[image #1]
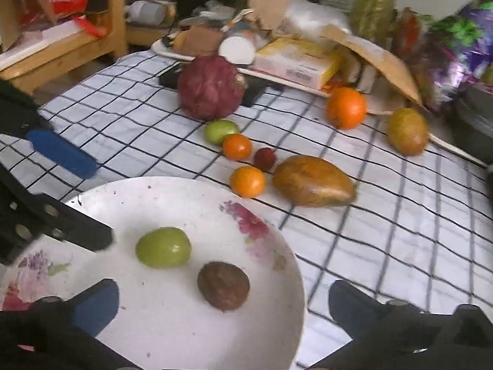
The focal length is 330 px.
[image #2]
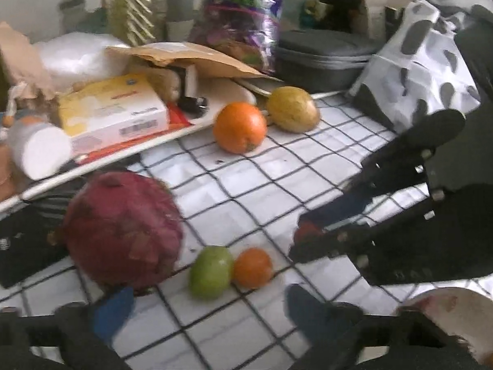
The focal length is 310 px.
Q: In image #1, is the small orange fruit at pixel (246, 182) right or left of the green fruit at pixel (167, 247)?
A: right
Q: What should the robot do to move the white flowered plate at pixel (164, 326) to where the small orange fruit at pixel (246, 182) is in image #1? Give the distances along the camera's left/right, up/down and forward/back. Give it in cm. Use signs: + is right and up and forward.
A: 5.9, 9.9, 8.1
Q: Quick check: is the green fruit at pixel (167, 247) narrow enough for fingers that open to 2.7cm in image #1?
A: no
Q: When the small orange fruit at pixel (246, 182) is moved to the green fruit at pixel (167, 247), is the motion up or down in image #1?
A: down
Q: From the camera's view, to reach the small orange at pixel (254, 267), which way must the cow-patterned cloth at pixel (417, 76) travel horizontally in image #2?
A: left
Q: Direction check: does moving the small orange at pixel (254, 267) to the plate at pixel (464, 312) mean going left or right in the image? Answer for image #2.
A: right
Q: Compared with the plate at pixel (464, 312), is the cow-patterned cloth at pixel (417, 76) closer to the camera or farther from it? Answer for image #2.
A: farther
